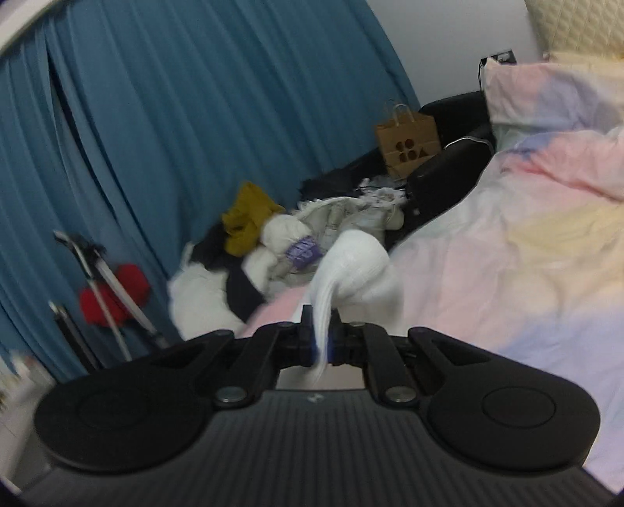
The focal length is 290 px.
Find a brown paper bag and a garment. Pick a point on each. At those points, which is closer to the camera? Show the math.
Brown paper bag: at (408, 139), depth ≈ 137.8 cm
Garment: at (243, 222), depth ≈ 110.5 cm
Depths: 110.5 < 137.8
Closer: garment
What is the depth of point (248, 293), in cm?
94.9
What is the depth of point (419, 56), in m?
1.390
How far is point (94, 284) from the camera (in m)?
1.009
